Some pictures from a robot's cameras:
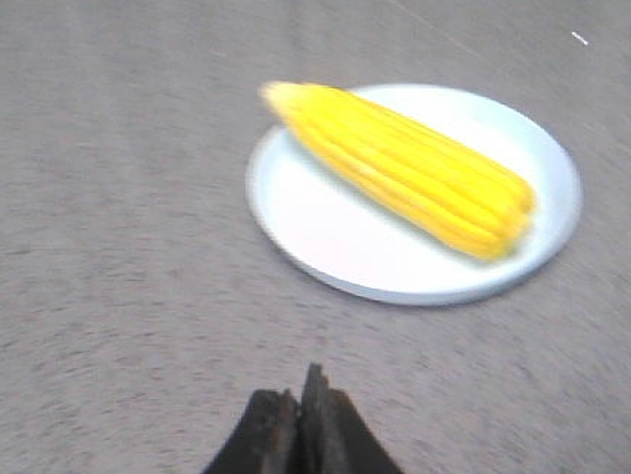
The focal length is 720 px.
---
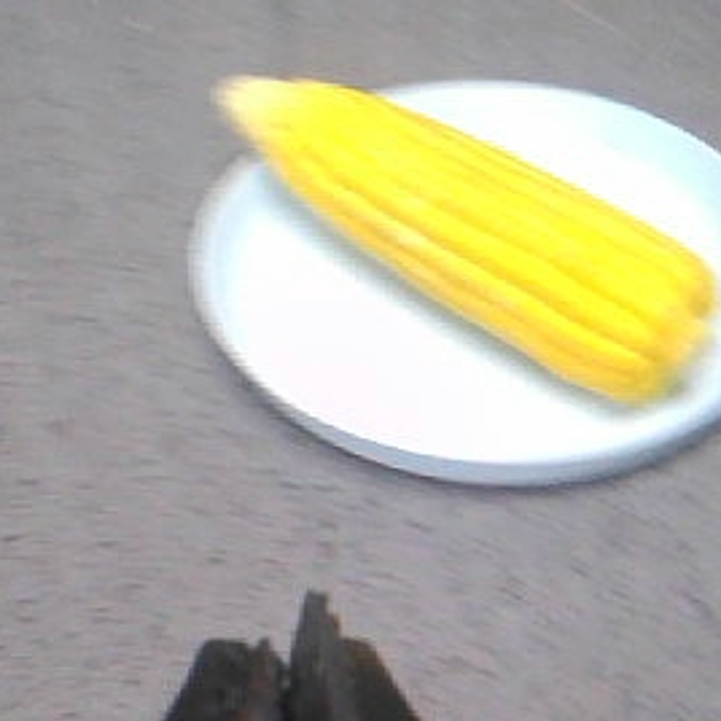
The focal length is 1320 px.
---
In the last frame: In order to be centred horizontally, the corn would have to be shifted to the left.
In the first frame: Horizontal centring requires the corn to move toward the left.
